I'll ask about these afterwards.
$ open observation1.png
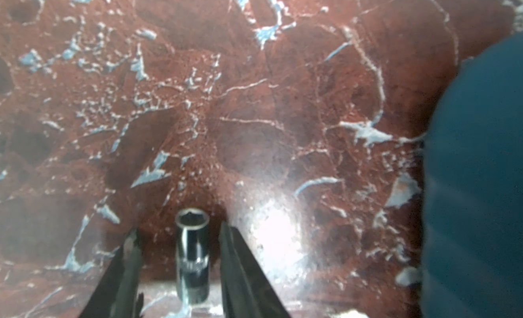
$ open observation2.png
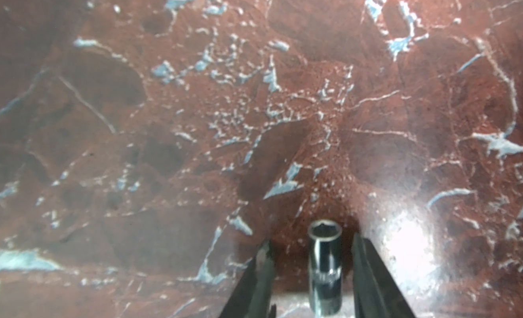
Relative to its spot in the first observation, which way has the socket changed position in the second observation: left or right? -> Right.
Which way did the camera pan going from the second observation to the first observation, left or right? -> Right.
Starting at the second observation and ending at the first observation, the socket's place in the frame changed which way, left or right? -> Left.
